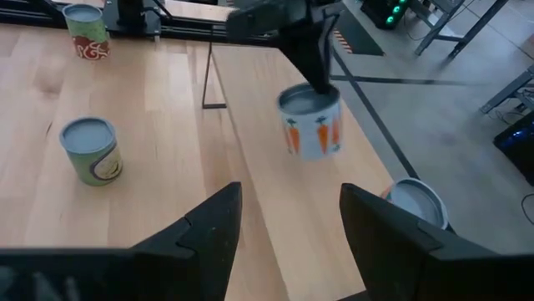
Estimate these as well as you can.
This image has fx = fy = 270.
Prompt: Numbering the items starting from the image's right edge, which gets number 1, the green can seen at (88, 139) or the carrot can seen at (310, 109)?
Response: the carrot can

Prompt: Hit the green can seen at (88, 139) from its right side, as seen in the image: would it move toward the picture's middle?
Response: no

